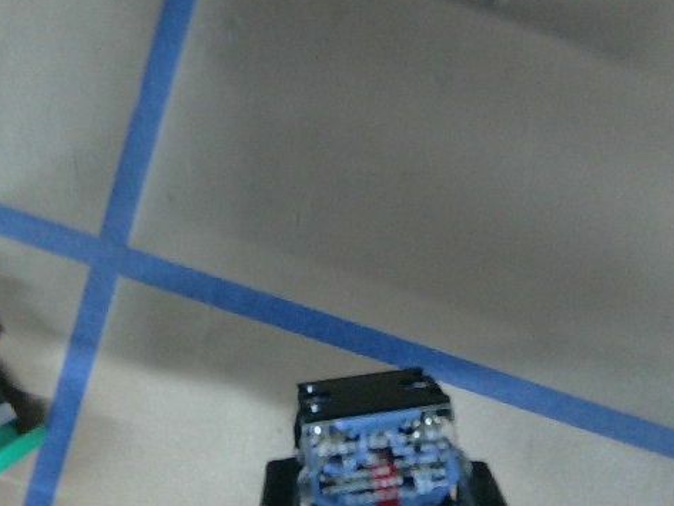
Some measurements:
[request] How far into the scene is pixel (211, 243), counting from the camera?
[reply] Around 0.222 m.
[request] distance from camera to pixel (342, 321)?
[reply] Around 0.225 m.
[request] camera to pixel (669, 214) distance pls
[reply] Around 0.223 m.
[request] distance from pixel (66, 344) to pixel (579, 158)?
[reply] Around 0.185 m.
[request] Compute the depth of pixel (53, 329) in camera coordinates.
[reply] Around 0.225 m.
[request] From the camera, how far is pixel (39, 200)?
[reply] Around 0.220 m.
